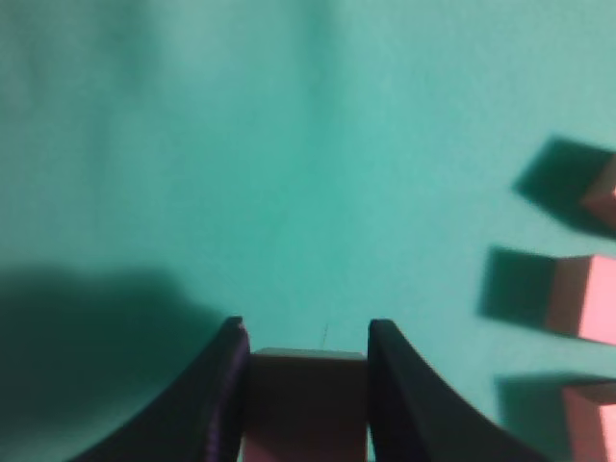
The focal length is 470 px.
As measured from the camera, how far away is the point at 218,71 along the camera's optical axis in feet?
0.757

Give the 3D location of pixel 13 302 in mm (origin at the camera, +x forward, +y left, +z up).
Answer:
(216, 134, -40)

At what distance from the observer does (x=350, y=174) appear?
214 mm

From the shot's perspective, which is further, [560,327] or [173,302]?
[173,302]

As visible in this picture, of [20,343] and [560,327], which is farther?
[20,343]

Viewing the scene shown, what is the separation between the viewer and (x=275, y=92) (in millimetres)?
226

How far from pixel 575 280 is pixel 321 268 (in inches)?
3.86

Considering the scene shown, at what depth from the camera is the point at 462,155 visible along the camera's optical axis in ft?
0.694

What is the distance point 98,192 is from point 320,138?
107 mm

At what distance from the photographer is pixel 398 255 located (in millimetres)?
205

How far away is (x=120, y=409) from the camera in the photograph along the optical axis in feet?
0.662

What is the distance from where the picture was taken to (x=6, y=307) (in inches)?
8.50

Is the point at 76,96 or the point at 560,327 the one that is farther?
the point at 76,96

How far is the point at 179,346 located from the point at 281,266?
55 mm

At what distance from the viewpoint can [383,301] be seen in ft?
0.662

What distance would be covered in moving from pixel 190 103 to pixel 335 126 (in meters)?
0.071

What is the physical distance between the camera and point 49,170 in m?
0.227

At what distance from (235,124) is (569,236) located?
15.6 centimetres

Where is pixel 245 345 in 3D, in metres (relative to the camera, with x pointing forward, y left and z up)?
(0.103, 0.014, -0.029)

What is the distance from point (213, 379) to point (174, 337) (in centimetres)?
12.9

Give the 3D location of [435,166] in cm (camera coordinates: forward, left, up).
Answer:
(21.1, -5.6, 2.1)
